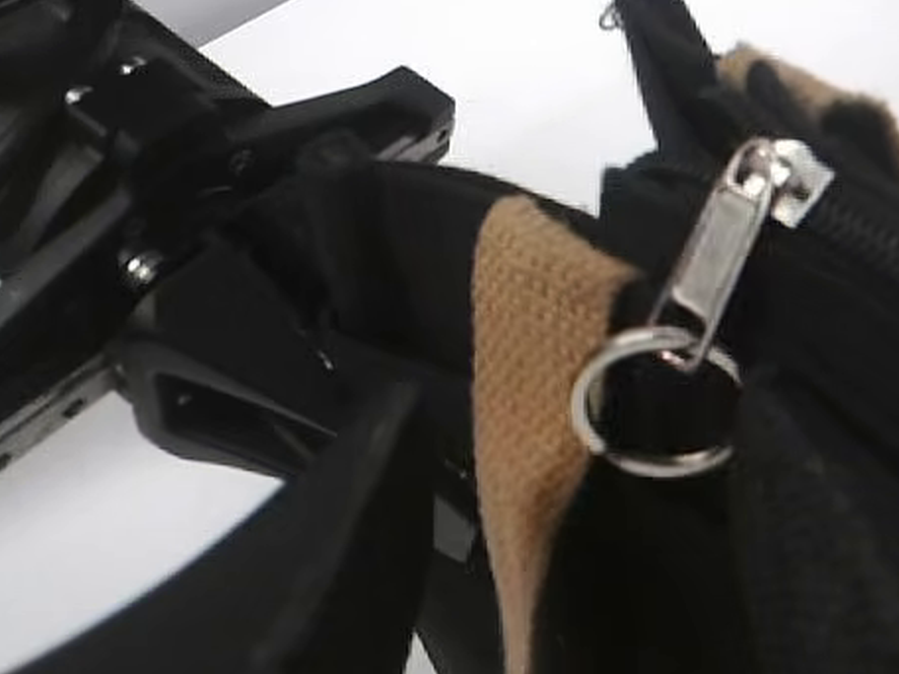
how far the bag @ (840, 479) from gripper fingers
3.9 centimetres

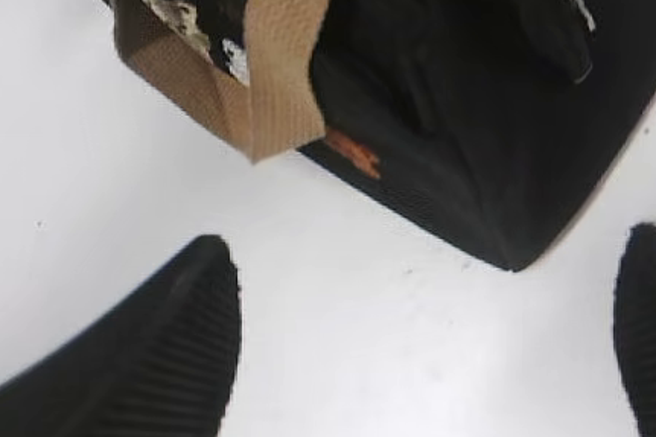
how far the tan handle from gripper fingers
17.4 centimetres

